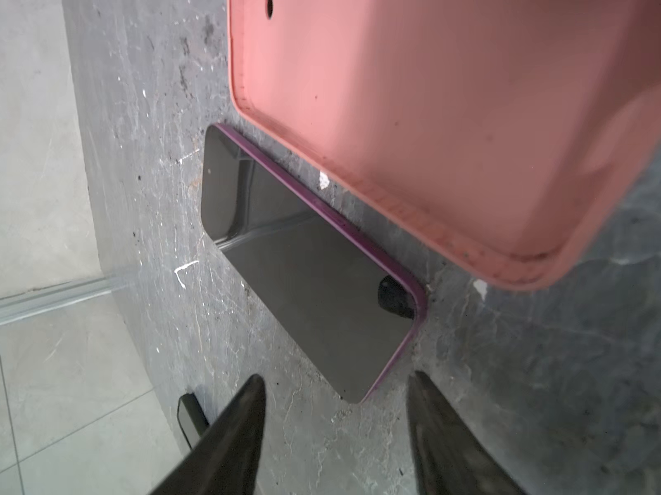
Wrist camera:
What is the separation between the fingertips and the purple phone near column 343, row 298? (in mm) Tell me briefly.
38 mm.

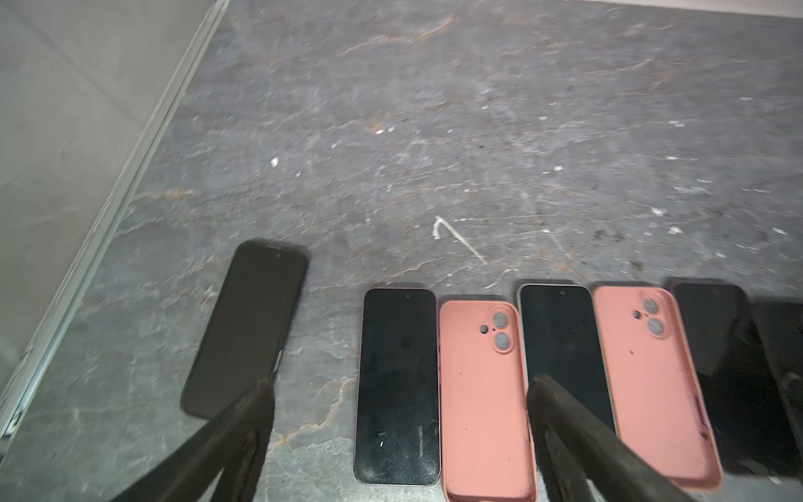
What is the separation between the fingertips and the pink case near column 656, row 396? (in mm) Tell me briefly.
282 mm.

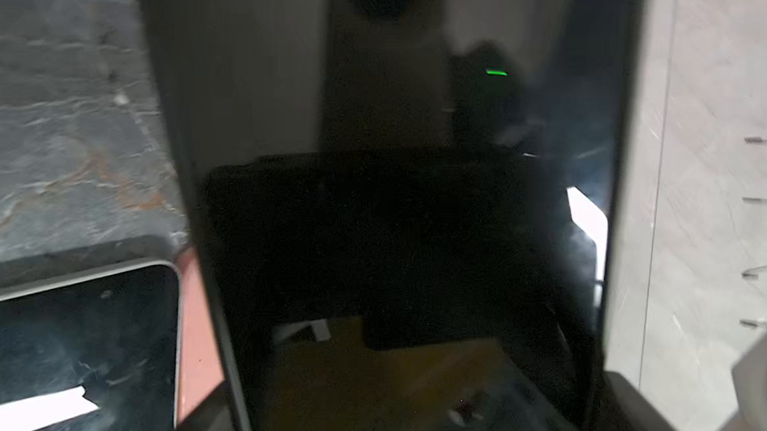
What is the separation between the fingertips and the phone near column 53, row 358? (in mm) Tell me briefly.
132 mm.

